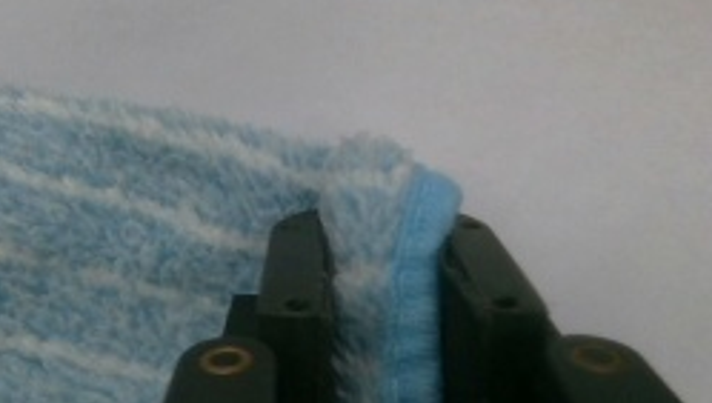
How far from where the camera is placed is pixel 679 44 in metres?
0.140

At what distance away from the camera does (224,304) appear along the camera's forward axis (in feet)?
0.316

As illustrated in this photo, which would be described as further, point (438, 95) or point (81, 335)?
point (438, 95)

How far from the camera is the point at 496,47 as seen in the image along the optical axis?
138 millimetres

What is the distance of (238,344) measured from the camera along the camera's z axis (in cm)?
7.1

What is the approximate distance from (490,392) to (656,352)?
5.7cm

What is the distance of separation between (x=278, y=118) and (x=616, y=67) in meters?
0.073

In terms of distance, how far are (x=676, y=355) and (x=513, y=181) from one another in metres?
0.043

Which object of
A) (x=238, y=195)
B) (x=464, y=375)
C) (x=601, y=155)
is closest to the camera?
(x=464, y=375)

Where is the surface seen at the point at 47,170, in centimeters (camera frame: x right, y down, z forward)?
(-5.3, -0.5, 10.2)

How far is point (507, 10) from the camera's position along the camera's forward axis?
14.1 cm

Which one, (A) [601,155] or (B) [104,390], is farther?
(A) [601,155]

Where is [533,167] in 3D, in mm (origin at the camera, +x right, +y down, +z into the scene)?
(35, -7, 128)

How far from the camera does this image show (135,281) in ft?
0.316

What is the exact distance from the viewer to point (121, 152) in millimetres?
104

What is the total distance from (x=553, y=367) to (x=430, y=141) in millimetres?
67

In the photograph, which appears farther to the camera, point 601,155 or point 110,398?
point 601,155

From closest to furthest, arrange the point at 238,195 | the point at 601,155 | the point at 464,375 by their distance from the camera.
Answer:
the point at 464,375 < the point at 238,195 < the point at 601,155

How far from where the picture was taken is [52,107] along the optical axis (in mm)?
108

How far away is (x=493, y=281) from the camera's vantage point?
80mm

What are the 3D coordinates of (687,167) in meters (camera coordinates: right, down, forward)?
(0.066, -0.007, 0.130)

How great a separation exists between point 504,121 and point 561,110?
0.041 ft
